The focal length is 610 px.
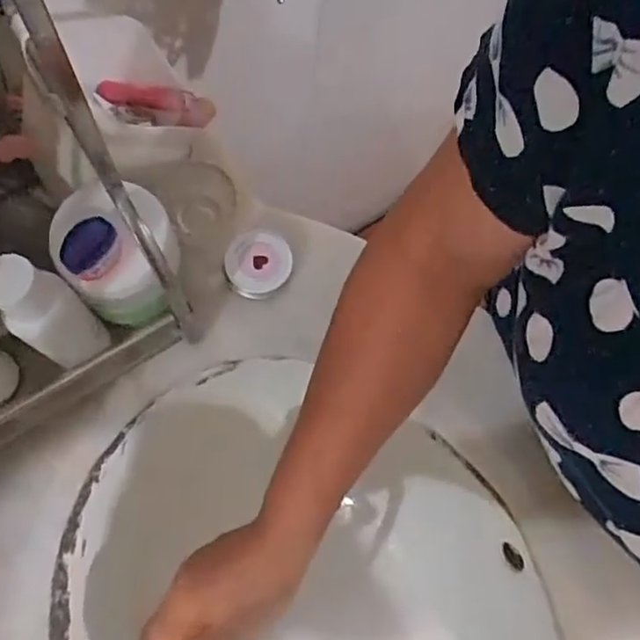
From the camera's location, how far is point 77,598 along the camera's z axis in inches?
18.63

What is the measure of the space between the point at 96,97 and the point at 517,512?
46.4 centimetres

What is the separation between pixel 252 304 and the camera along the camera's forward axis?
20.06 inches

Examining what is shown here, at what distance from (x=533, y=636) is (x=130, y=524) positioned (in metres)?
0.448

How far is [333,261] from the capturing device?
0.523 meters

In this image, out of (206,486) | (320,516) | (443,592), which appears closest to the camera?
(320,516)

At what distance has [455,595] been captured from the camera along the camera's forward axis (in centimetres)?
55.8

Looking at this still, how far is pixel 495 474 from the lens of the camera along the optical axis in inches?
20.08

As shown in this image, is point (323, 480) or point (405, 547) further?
point (405, 547)

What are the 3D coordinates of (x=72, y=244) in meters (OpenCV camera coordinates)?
(-0.145, -0.044, 0.342)

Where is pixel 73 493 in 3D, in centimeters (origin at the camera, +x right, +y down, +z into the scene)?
(-19.2, 13.3, 47.1)

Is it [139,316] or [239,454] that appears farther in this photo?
[239,454]

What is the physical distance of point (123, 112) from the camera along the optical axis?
43.2cm

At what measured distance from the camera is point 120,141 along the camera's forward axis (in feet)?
1.252

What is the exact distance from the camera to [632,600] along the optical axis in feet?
1.586

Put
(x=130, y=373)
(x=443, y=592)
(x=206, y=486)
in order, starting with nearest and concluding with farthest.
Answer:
(x=130, y=373) → (x=443, y=592) → (x=206, y=486)

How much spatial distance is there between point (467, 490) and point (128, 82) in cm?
44.1

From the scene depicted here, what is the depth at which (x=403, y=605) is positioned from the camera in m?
0.581

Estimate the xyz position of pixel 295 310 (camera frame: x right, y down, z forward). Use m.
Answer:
(-0.022, -0.009, 0.516)

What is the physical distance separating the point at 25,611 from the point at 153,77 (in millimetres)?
419

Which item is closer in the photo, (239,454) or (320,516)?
(320,516)

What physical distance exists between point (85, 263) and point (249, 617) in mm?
228

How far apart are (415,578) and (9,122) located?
0.506m
